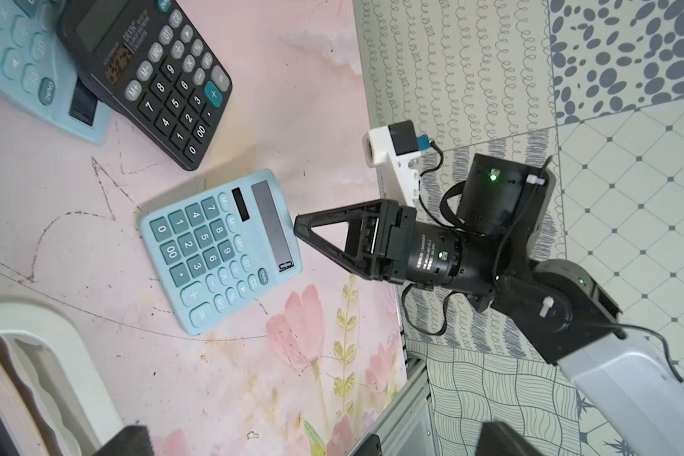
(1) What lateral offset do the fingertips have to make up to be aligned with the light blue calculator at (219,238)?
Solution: 3.8 in to the left.
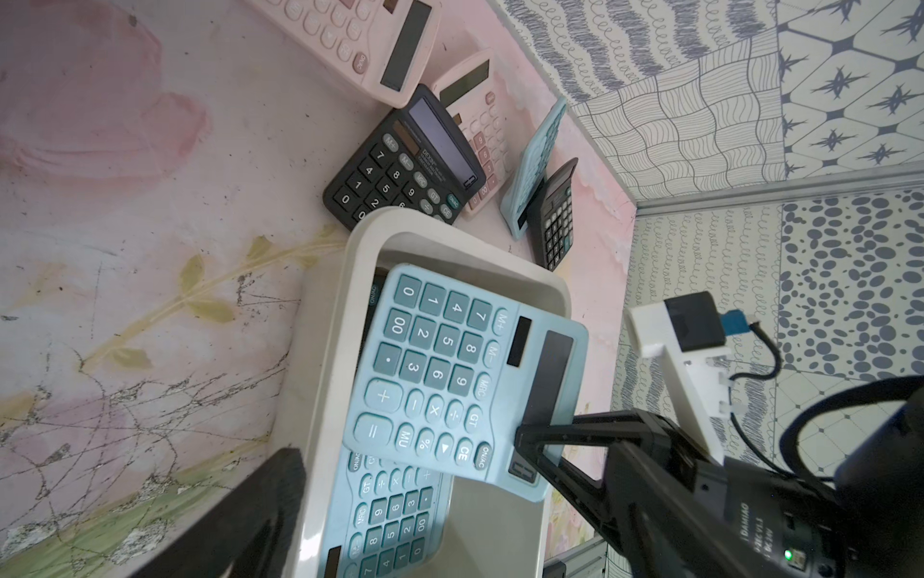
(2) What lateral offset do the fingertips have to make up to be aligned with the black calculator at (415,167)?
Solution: 1.6 in to the left.
